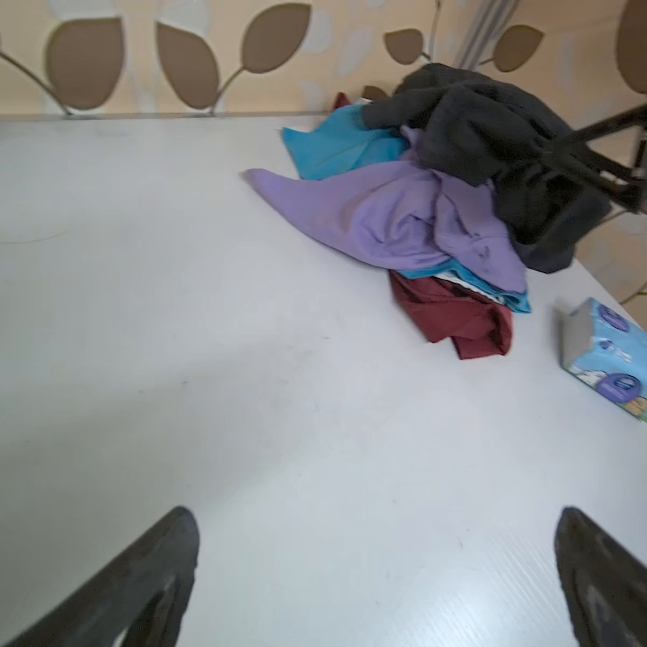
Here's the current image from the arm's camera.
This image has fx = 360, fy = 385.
(1) If the end effector travels 30 inches straight along where it's pointed, does it stop short of the maroon garment at (445,308)? (yes/no)
Solution: No
(2) how far left or right do the fingers have to go to be in line with the maroon garment at (445,308)
(in inches) Answer in a sentence.
Solution: I'd say 3 inches to the right.
